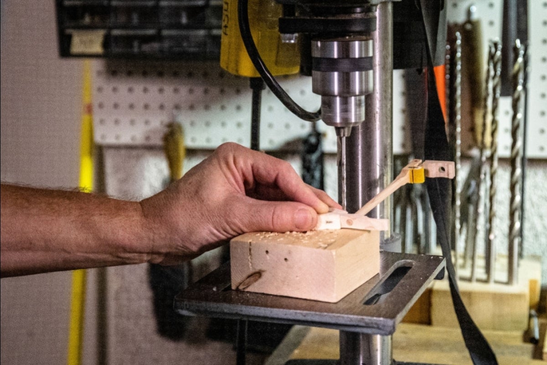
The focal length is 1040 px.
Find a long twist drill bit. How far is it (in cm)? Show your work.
Location: (516, 164)
Endpoints: (512, 284), (517, 39)
Size in the image = √((517 − 512)² + (284 − 39)²) = 245 px
Physical size ≈ 29.3 cm
Distance from the camera = focal length × physical size ÷ size in the image = 1040 × 29.3 ÷ 245 = 124.4 cm
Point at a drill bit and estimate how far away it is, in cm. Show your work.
Location: (455, 139)
Endpoints: (457, 32), (457, 277)
Size in the image = 277 − 32 = 245 px
Physical size ≈ 29.7 cm
Distance from the camera = focal length × physical size ÷ size in the image = 1040 × 29.7 ÷ 245 = 126.1 cm
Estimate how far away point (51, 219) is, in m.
0.95
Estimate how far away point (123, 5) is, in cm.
134.0
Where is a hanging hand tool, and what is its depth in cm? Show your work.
Location: (473, 68)
Endpoints: (470, 6), (479, 145)
Size in the image = √((479 − 470)² + (145 − 6)²) = 139 px
Physical size ≈ 17.7 cm
Distance from the camera = focal length × physical size ÷ size in the image = 1040 × 17.7 ÷ 139 = 132.4 cm
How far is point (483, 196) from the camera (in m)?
1.34
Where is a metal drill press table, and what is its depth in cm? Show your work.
Location: (321, 312)
Endpoints: (177, 308), (441, 277)
Size in the image = √((441 − 177)² + (308 − 277)²) = 266 px
Physical size ≈ 22.5 cm
Distance from the camera = focal length × physical size ÷ size in the image = 1040 × 22.5 ÷ 266 = 88.0 cm
